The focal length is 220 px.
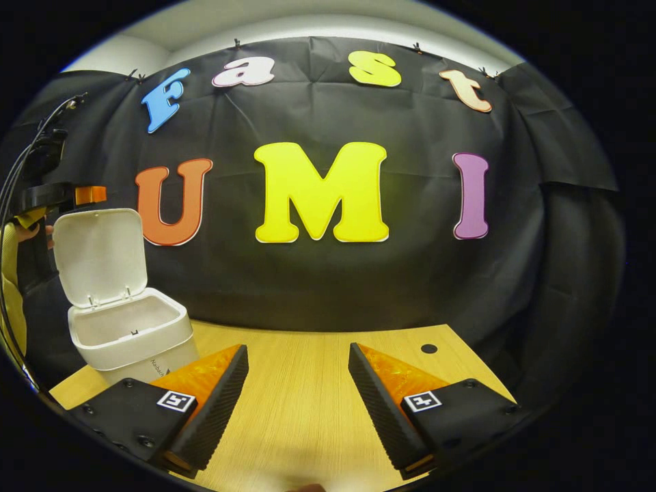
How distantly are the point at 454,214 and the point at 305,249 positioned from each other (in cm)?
45.7

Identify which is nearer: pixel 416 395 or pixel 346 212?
pixel 416 395

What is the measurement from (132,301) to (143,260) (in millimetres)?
97

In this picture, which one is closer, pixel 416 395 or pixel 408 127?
pixel 416 395

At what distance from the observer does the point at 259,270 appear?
577 millimetres

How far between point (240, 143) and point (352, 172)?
12.88 inches

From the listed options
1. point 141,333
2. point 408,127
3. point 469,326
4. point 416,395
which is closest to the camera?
point 416,395

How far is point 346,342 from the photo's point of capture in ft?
1.974

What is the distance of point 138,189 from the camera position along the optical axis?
52.8cm

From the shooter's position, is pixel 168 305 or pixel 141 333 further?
pixel 168 305

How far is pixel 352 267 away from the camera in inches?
23.18

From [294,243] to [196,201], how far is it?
1.069 feet

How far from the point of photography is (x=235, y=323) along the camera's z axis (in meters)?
0.614

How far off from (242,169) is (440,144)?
0.590m

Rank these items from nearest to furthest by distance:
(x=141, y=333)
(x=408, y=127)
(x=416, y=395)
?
(x=416, y=395), (x=141, y=333), (x=408, y=127)

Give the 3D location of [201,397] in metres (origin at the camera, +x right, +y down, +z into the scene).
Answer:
(-0.054, 0.078, 0.064)

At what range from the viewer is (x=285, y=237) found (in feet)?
1.851

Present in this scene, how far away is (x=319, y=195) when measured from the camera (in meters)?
0.550

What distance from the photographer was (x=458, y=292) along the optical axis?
0.628m

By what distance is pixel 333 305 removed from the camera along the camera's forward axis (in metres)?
0.615

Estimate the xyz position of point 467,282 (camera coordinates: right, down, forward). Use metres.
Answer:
(0.472, 0.131, 0.621)

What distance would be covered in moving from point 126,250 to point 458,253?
0.845 meters

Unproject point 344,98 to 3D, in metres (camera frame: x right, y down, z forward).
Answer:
(0.066, -0.501, 0.515)
